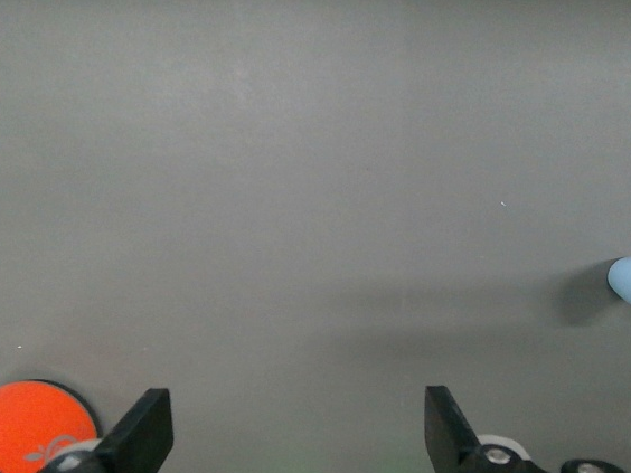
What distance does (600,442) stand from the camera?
0.627m

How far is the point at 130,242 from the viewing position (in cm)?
60.4

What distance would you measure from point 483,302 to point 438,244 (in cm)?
10.8

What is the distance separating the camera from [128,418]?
0.416 feet

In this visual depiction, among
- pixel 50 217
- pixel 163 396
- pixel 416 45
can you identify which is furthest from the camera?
pixel 50 217

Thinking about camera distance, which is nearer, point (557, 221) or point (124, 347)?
point (557, 221)

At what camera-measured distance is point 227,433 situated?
64.2cm

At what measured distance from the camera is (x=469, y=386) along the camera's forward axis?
2.032ft

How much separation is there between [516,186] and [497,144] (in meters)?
0.062

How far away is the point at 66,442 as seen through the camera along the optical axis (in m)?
0.568

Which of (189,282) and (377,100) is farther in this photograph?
(189,282)

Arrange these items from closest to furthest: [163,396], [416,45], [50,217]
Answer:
[163,396], [416,45], [50,217]

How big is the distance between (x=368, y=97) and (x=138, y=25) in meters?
0.308

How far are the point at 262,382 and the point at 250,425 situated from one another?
0.072 m

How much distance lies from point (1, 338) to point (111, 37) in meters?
0.451

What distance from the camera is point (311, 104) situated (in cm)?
57.1

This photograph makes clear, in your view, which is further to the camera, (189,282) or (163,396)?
(189,282)

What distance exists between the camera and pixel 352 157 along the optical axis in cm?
57.9

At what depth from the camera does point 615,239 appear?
0.585 meters

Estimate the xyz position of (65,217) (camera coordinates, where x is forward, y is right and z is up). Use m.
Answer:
(0.601, -0.343, 0.026)

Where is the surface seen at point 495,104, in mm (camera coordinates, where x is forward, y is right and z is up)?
(564, 235, 173)

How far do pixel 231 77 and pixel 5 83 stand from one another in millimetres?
295

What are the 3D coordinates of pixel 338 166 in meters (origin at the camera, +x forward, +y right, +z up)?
(0.581, 0.031, 0.094)
